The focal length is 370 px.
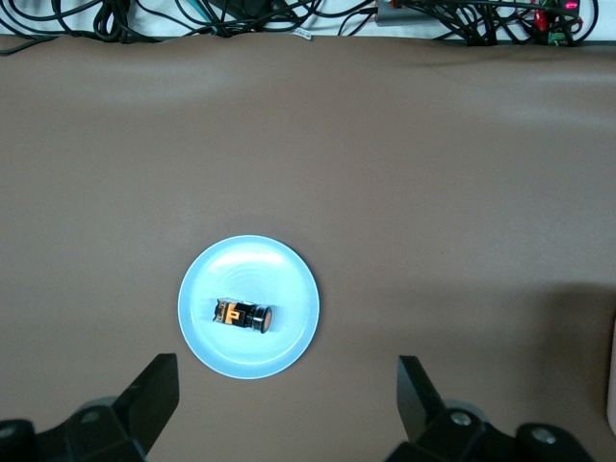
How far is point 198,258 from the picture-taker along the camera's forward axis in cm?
49.3

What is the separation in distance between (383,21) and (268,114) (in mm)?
211

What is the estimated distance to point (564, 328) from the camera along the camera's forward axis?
0.479 meters

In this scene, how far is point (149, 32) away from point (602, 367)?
77.3cm

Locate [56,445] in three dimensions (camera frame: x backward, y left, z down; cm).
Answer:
(-10.0, 6.9, 5.7)

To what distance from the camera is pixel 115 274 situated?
0.516 metres

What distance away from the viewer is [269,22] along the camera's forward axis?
1.761 ft

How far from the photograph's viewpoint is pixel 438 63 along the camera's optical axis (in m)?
0.516

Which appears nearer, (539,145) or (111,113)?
(539,145)

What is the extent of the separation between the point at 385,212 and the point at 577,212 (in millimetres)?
254

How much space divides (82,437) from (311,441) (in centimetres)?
44.9

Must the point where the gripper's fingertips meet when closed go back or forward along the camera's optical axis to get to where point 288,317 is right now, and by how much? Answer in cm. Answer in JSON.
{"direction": "forward", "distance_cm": 32.9}

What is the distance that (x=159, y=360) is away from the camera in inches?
5.59

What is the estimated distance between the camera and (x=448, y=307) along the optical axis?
0.489 metres

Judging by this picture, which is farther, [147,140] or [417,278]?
[147,140]

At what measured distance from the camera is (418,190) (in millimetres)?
504

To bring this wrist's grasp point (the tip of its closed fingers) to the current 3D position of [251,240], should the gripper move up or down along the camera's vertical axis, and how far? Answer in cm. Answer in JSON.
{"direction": "up", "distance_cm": 5.6}

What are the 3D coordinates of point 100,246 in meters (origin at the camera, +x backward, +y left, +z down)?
(-0.521, 0.296, 0.016)

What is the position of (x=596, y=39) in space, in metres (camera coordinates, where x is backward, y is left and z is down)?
(-0.516, -0.396, -0.271)

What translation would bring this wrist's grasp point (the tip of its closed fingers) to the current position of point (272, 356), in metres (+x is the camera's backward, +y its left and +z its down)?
(-0.326, 0.040, 0.098)

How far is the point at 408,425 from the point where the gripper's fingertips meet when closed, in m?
0.055

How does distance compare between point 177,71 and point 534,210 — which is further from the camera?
point 177,71

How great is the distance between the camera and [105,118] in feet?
1.756

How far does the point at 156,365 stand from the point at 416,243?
413 mm

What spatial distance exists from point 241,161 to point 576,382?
52.7cm
